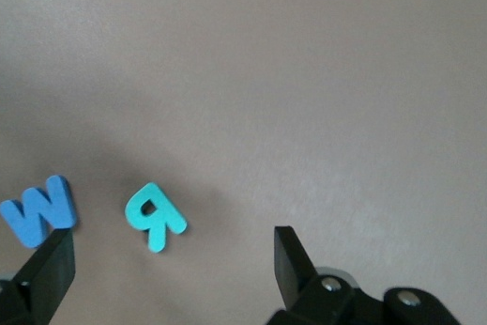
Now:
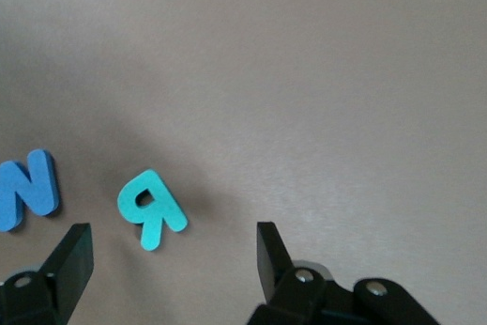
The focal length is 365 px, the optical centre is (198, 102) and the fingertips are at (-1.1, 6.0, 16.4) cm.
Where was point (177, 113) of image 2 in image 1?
[170, 131]
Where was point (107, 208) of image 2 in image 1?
[117, 219]
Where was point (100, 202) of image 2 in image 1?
[111, 214]
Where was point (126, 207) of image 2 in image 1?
[133, 217]
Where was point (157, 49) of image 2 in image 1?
[146, 79]
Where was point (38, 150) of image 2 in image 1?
[55, 176]
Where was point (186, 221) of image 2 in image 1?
[186, 224]
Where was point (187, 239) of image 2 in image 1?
[189, 240]
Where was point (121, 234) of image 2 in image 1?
[131, 240]
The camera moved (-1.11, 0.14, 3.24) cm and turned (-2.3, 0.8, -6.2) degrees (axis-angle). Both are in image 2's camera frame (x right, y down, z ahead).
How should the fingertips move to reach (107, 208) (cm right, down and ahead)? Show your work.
Match in image 1: (117, 219)
Lens distortion: small
Without the rotation = (117, 219) rotated by (2.3, -0.8, 6.2) degrees = (101, 194)
Parallax in y = 194 − 208 = -14 px
Pixels from centre = 194 − 102 = 92 px
Depth = (focal length × move down − pixels from centre × move ahead) / parallax = (365 × 0.14 − 92 × 3.24) / (-14) = (51.1 − 298.08) / (-14) = -246.98 / (-14) = 17.6 cm
Right of the camera = (x − centre x) × depth / focal length = (107 − 198) × 17.6 / 365 = -4.4 cm
Down from the camera = (y − centre y) × depth / focal length = (208 − 102) × 17.6 / 365 = 5.1 cm
Offset = (right, down, depth) − fingertips = (-4.4, 5.1, 17.6) − (-1.1, 6.0, 16.4) = (-3.3, -0.9, 1.2) cm
If I closed now, would that point be between the fingertips? maybe
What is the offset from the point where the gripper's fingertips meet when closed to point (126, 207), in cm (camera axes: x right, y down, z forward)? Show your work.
Match in image 1: (133, 217)
Lens distortion: small
Without the rotation = (133, 217) rotated by (2.3, -0.8, 6.2) degrees = (117, 194)
Parallax in y = 194 − 207 = -13 px
Pixels from centre = 194 − 102 = 92 px
Depth = (focal length × move down − pixels from centre × move ahead) / parallax = (365 × 0.14 − 92 × 3.24) / (-13) = (51.1 − 298.08) / (-13) = -246.98 / (-13) = 19.0 cm
Right of the camera = (x − centre x) × depth / focal length = (126 − 198) × 19.0 / 365 = -3.7 cm
Down from the camera = (y − centre y) × depth / focal length = (207 − 102) × 19.0 / 365 = 5.5 cm
Offset = (right, down, depth) − fingertips = (-3.7, 5.5, 19.0) − (-1.1, 6.0, 16.4) = (-2.6, -0.5, 2.6) cm
If I closed now, would that point be between the fingertips? no
